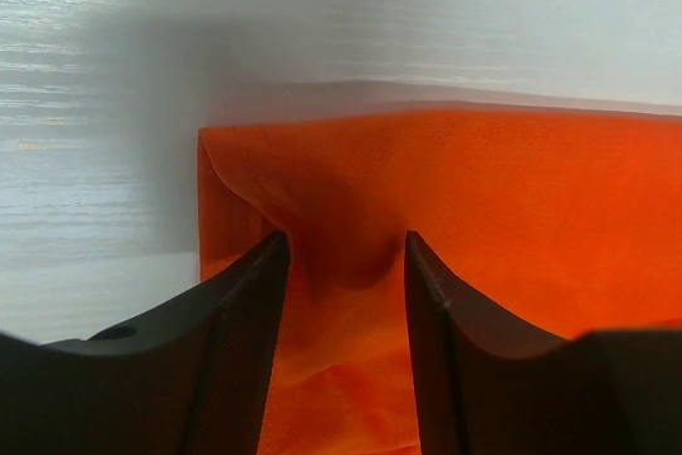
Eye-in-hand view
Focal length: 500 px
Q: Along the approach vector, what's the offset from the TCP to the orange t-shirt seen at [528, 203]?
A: 2.2 cm
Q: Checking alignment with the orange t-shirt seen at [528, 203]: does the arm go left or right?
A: right
